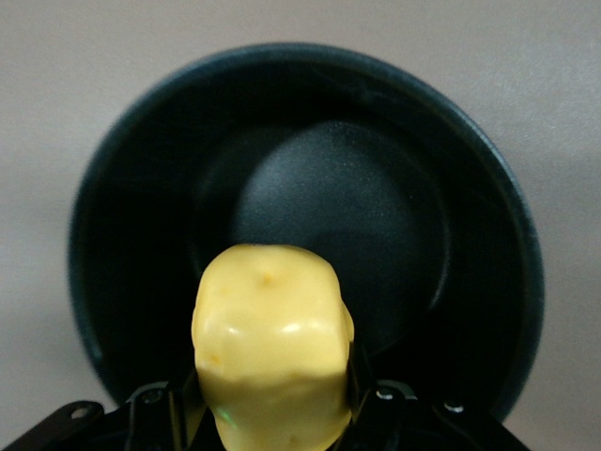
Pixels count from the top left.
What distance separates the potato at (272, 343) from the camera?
About 12.7 centimeters from the camera.
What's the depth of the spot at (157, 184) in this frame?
16.7 centimeters from the camera.
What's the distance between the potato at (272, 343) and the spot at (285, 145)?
Roughly 11.4 centimeters.
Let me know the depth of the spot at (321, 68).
Its depth is about 11.5 centimeters.
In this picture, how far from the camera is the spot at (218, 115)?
Its depth is about 15.8 centimeters.
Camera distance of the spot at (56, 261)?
Its depth is about 24.9 centimeters.
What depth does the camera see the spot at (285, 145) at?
Its depth is about 20.1 centimeters.
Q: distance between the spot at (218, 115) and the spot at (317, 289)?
Close to 8.6 centimeters.
